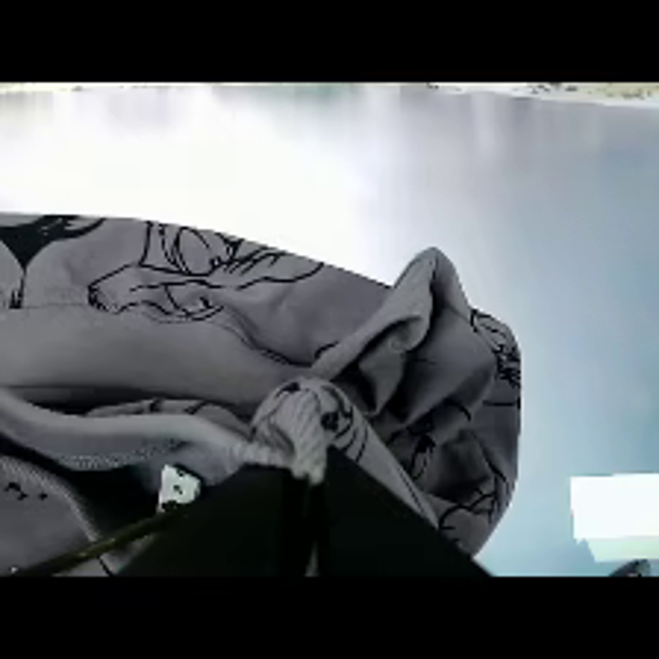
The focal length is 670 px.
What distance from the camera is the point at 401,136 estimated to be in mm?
451

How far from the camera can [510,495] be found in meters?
0.415

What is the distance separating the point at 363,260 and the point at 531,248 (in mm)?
112

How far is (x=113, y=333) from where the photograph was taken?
409 millimetres

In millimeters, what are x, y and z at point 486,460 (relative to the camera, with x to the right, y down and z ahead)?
(124, 59, 419)

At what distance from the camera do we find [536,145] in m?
0.454

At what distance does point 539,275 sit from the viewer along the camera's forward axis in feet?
1.459

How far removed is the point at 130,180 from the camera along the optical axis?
438 millimetres

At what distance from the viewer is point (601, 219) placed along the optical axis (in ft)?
1.477

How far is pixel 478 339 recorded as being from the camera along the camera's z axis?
1.277 feet

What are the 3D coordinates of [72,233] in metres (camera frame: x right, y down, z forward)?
(-0.133, -0.081, 0.417)

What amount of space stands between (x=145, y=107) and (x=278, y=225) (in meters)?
0.119

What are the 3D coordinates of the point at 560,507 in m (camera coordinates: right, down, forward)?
(0.175, 0.091, 0.432)

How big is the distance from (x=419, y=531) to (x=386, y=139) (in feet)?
1.204

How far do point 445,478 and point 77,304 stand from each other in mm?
251

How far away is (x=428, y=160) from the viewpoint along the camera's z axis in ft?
1.475

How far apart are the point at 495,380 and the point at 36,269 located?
289 mm

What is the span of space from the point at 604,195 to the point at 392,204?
5.62 inches
